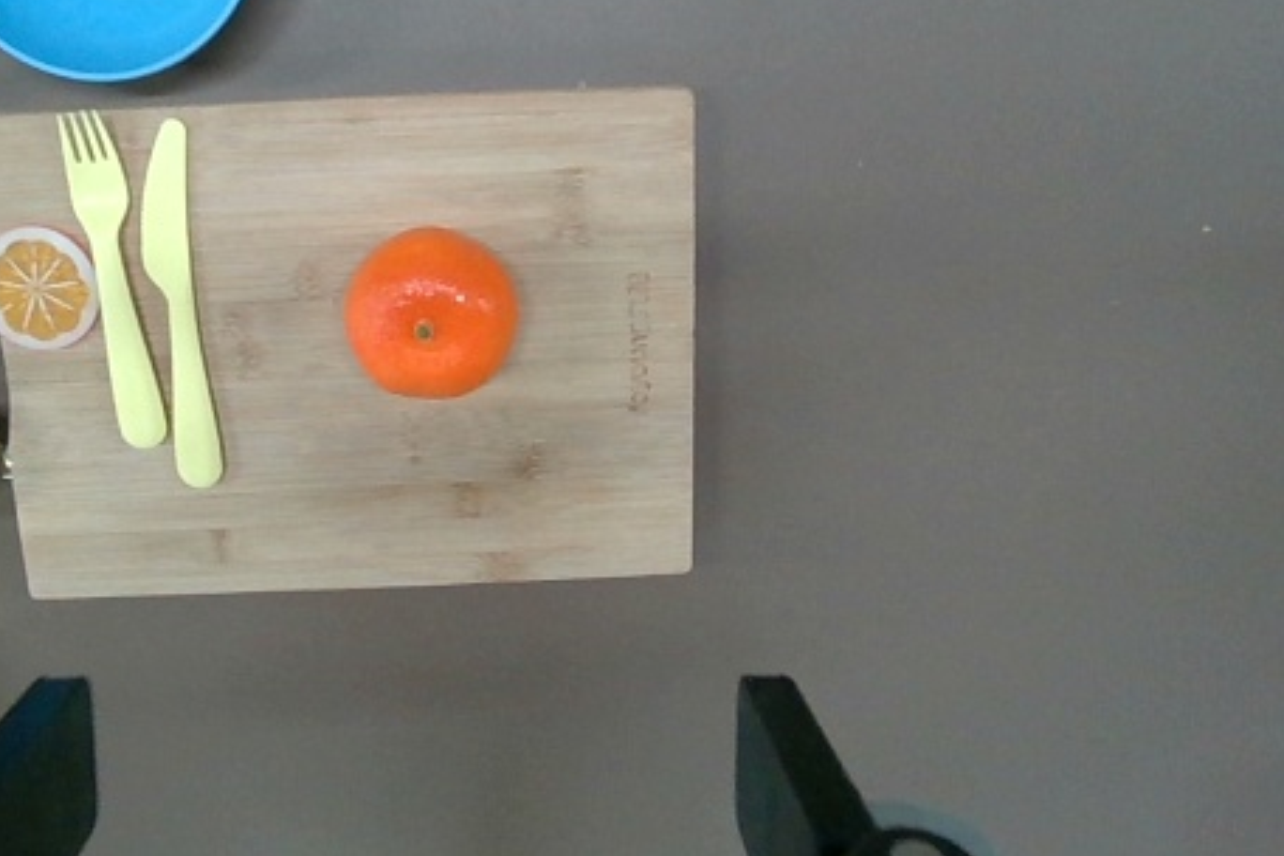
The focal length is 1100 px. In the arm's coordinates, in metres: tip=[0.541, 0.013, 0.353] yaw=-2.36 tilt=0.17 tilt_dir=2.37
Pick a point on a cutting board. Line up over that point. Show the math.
Cutting board: pixel (550, 474)
Spot straight below the gripper: (459, 250)
Offset right in the image ≈ 0.040 m
Offset up in the image ≈ -0.119 m
Image right, in the arm's axes = (cos(yaw), sin(yaw)) = (cos(-2.36), sin(-2.36)) = (-0.710, -0.704)
Image up, in the arm's axes = (-sin(yaw), cos(yaw)) = (0.704, -0.710)
Move = offset right · image right + offset up · image up = 0.040 · (-0.710, -0.704) + (-0.119) · (0.704, -0.710) = (-0.112, 0.056) m
New position = tip + move = (0.541, 0.013) + (-0.112, 0.056) = (0.429, 0.069) m
Distance to move = √((-0.112)² + 0.056²) = 0.125 m
Lined up already (within 0.02 m)? 0.125 ≥ 0.02, so no
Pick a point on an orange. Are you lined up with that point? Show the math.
Orange: pixel (432, 297)
Spot straight below the gripper: (459, 250)
Offset right in the image ≈ -0.011 m
Offset up in the image ≈ -0.014 m
Image right, in the arm's axes = (cos(yaw), sin(yaw)) = (cos(-2.36), sin(-2.36)) = (-0.710, -0.704)
Image up, in the arm's axes = (-sin(yaw), cos(yaw)) = (0.704, -0.710)
Move = offset right · image right + offset up · image up = -0.011 · (-0.710, -0.704) + (-0.014) · (0.704, -0.710) = (-0.002, 0.018) m
New position = tip + move = (0.541, 0.013) + (-0.002, 0.018) = (0.539, 0.031) m
Distance to move = √((-0.002)² + 0.018²) = 0.018 m
Lined up (within 0.02 m)? 0.018 < 0.02, so yes
